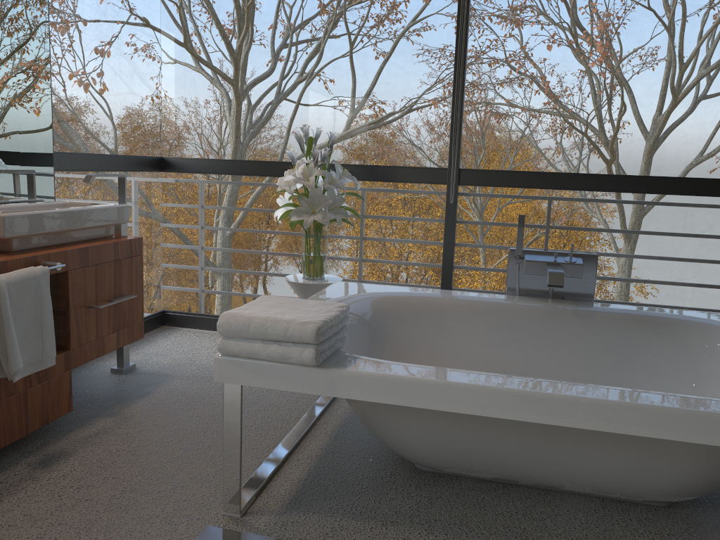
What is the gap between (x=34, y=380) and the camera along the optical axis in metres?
2.28

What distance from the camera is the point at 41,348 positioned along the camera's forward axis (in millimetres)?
2174

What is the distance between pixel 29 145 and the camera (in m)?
2.79

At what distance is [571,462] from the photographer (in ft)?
6.31

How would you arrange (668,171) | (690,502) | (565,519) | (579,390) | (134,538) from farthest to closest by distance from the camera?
(668,171) > (690,502) > (565,519) > (134,538) > (579,390)

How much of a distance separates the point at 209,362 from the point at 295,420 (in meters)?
0.91

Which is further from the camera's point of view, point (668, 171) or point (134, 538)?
point (668, 171)

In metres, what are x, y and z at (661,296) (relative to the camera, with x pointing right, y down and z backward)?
(2.28, 0.25, -4.72)

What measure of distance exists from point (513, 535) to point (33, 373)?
1.75 metres

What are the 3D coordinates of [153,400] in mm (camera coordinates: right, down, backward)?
(-923, 611, -2788)

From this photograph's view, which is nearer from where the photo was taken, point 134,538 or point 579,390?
point 579,390

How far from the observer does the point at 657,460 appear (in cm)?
183

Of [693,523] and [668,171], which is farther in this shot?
[668,171]

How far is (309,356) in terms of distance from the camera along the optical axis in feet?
5.68

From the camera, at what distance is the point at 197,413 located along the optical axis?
2666 millimetres

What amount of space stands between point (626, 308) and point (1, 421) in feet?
8.17

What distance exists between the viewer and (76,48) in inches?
202

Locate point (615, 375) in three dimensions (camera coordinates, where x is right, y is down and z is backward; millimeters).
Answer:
(1064, 464, -2596)

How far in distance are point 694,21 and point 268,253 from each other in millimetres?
5281

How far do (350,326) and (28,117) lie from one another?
1.71 metres

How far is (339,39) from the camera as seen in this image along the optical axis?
5578 millimetres

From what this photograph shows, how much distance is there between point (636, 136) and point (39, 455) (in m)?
4.49

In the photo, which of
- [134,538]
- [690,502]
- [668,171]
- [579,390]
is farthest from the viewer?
[668,171]
